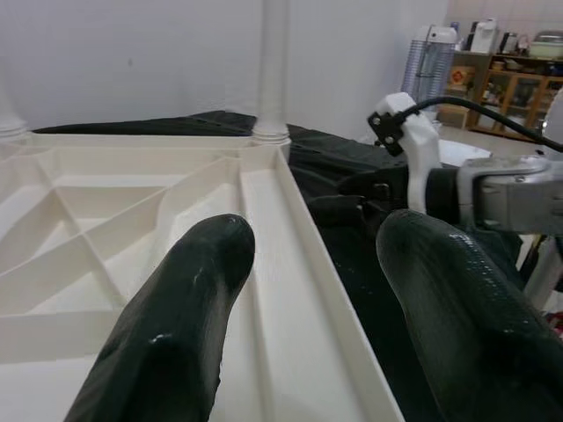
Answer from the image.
Q: Which is the far one, pixel (164, 197) or the rim wall at (327, 275)?
A: pixel (164, 197)
Q: Which is closer to where the photo was taken from, pixel (463, 276) or pixel (69, 161)?
A: pixel (463, 276)
Q: depth from camera for pixel (347, 309)
(in inches)
A: 7.3
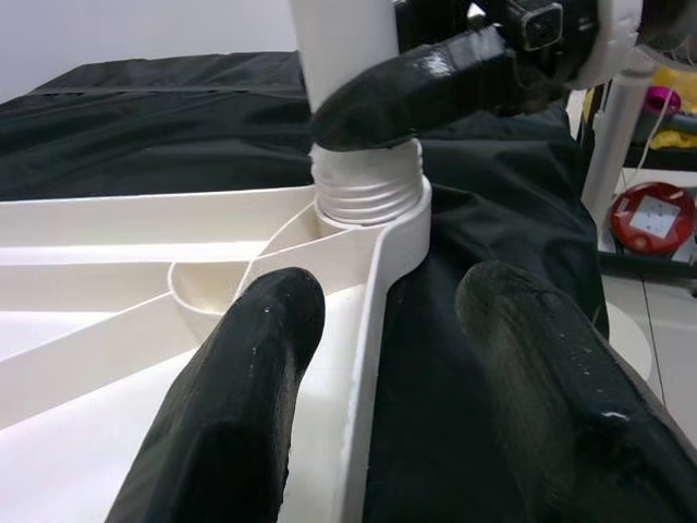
Q: Which is the far one, pixel (332, 162) or pixel (472, 251)?
A: pixel (472, 251)
Q: Which is closer to where the photo was taken from, the corner socket at (370, 201) or pixel (489, 221)?
A: corner socket at (370, 201)
Q: depth from camera for pixel (105, 157)
(in inches)
A: 12.7
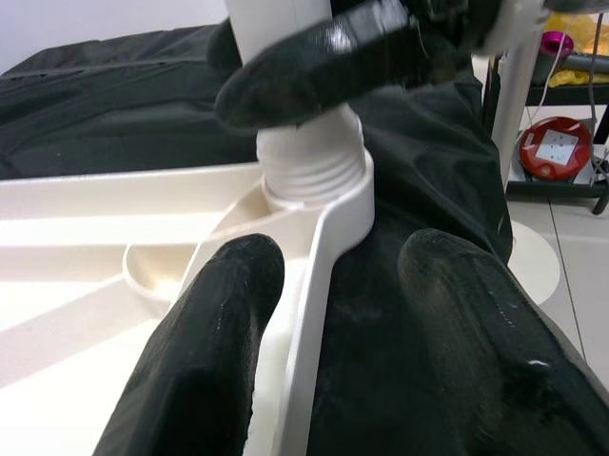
Q: Which is the far one, the threaded socket at (310, 165) or pixel (374, 261)?
A: pixel (374, 261)
Q: Which is closer to where the photo was taken from, pixel (340, 49) or pixel (191, 85)?
A: pixel (340, 49)
Q: depth from camera for pixel (363, 285)
(in inches)
A: 6.9
